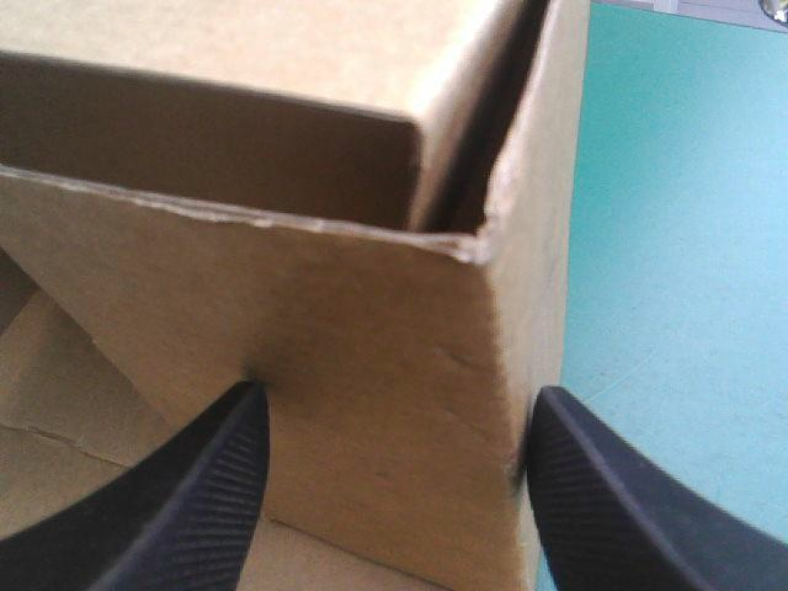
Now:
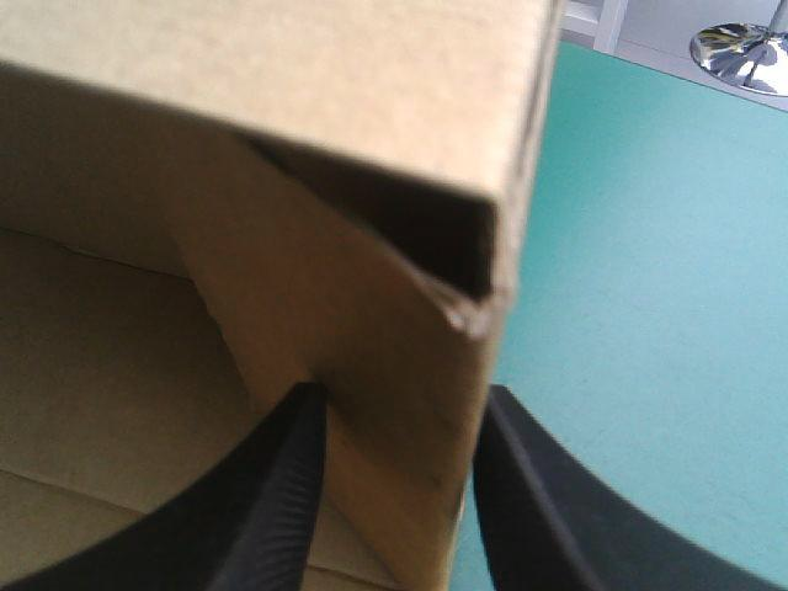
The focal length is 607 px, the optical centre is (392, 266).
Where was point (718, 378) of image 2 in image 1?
[763, 293]
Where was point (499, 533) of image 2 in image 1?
on the gripper
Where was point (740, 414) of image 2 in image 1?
[786, 324]
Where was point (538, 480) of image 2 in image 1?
on the gripper
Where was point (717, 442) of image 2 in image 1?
[763, 350]
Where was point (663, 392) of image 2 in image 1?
[707, 310]
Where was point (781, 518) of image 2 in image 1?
out of view
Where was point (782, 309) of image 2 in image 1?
out of view
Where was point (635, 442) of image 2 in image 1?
[681, 356]
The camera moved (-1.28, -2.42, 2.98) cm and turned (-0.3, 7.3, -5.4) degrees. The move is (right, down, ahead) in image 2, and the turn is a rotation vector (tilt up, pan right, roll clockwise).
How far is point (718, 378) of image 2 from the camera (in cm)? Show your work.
Same point in image 1: (763, 293)
Lens distortion: small
Corrected for the turn = (763, 293) rotated by (0.3, -7.3, 5.4) degrees = (660, 317)
Shift in y = 317 - 378 = -61 px
Pixels from centre = 317 - 266 = 51 px
Depth = (focal length * move down - pixels from centre * move ahead) / shift = (607 * (-2.42) - 51 * 2.98) / (-61) = (-1468.94 - 151.98) / (-61) = -1620.92 / (-61) = 26.6 cm
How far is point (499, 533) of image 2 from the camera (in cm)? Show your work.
Same point in image 1: it moves with the camera, so can't triangulate
Estimated depth: about 10.0 cm
